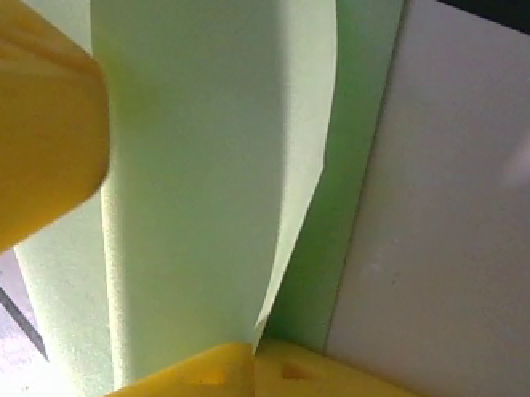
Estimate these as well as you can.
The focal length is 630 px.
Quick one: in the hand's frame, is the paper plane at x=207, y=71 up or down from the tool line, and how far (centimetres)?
3.9 centimeters up
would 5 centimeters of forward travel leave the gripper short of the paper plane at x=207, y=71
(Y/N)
N
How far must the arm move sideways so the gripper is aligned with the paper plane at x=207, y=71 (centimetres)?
0.7 centimeters to the left
